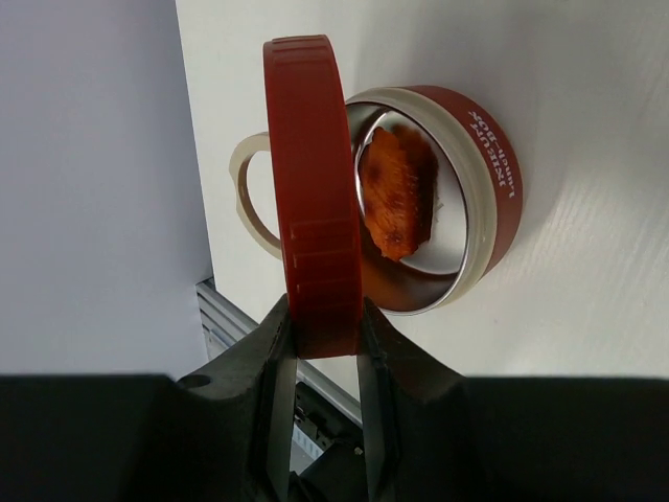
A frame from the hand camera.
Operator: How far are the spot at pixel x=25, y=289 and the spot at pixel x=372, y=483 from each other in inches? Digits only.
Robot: 17
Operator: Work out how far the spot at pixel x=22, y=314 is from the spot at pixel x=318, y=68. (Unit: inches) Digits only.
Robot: 18
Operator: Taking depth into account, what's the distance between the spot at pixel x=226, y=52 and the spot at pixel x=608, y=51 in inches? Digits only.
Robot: 11
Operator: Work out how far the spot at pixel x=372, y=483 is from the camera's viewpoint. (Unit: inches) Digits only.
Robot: 4
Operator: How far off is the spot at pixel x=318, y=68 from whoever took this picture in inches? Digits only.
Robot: 4
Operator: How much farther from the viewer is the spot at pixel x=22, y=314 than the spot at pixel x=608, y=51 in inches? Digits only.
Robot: 10
